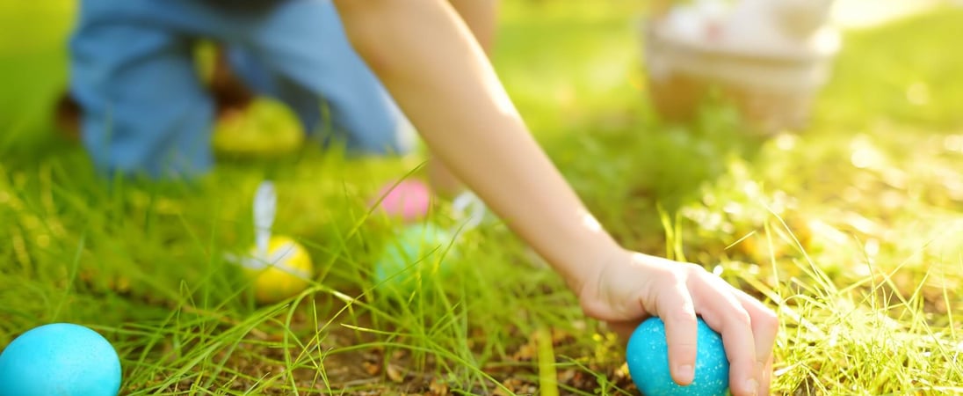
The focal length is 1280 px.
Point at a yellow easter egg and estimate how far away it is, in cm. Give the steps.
Position in the image: (279, 270)
Opposite edges: (254, 292), (305, 250)
Span in the image = sqrt((305 - 254)^2 + (292 - 250)^2) = 66 px
Actual span: about 5.3 cm
Distance = focal length * actual span / span in the image = 1280 * 5.3 / 66 = 102.8 cm
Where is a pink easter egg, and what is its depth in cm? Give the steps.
Position in the image: (404, 200)
Opposite edges: (372, 199), (430, 201)
Span in the image = sqrt((430 - 372)^2 + (201 - 199)^2) = 58 px
Actual span: about 5.1 cm
Distance = focal length * actual span / span in the image = 1280 * 5.1 / 58 = 112.6 cm
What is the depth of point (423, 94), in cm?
90.2
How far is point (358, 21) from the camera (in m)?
0.900
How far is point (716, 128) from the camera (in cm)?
127.4
